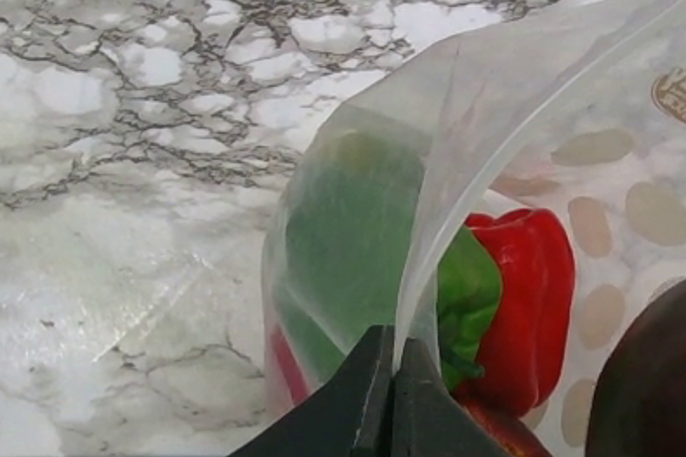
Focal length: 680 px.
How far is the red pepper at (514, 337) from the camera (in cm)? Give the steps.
Physical size ≈ 8.6 cm
Endpoints: (510, 413), (522, 209)
Apparent size = √((522 − 510)² + (413 − 209)²) = 204 px
Distance = focal length × physical size ÷ apparent size = 680 × 8.6 ÷ 204 = 28.7 cm
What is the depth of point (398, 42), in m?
0.383
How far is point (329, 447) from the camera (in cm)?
8.3
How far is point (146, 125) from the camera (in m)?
0.344
